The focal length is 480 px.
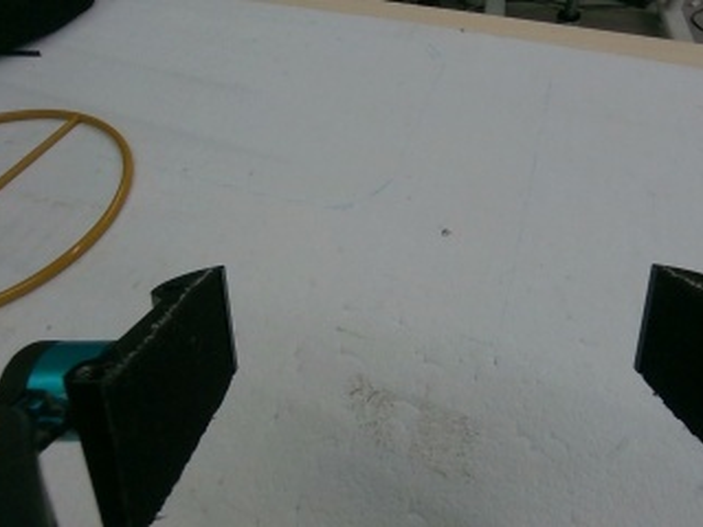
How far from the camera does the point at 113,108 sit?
1.032ft

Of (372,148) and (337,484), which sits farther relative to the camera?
(372,148)

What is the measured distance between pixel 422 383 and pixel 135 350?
0.14 metres

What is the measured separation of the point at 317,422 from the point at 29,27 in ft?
1.26

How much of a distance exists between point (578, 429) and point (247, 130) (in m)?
0.24

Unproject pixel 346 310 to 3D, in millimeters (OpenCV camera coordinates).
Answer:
(-2, 20, 207)

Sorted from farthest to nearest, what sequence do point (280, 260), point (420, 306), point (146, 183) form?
1. point (146, 183)
2. point (280, 260)
3. point (420, 306)

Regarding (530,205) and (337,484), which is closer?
(337,484)

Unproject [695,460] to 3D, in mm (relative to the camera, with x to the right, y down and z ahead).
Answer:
(120, 69, 158)

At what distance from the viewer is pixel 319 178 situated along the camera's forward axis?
26.0cm

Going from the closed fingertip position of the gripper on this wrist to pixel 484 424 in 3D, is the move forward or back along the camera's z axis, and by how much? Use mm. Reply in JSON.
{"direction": "forward", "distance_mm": 61}

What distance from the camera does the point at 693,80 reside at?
0.970 feet

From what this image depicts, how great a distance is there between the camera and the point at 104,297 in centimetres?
22.2

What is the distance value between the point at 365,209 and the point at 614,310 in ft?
0.41

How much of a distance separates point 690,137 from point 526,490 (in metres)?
0.23

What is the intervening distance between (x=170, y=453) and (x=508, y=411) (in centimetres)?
13.6

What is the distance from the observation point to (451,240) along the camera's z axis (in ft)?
0.74

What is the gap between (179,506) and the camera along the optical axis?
0.541ft

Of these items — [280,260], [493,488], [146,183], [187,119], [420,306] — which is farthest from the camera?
[187,119]

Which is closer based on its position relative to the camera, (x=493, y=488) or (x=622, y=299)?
(x=493, y=488)

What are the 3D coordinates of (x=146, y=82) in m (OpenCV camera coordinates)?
(-0.138, -0.123, 0.332)

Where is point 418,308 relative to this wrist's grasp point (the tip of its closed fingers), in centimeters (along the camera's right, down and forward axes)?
(1.3, 1.3, 9.4)

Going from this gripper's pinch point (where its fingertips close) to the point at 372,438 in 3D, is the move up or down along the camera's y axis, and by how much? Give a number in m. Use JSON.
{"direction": "down", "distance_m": 0.057}

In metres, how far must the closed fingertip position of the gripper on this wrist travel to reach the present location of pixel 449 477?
0.09

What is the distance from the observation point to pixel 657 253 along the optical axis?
8.40 inches

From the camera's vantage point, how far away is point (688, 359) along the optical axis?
0.08 meters

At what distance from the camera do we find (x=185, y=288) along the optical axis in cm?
8.3
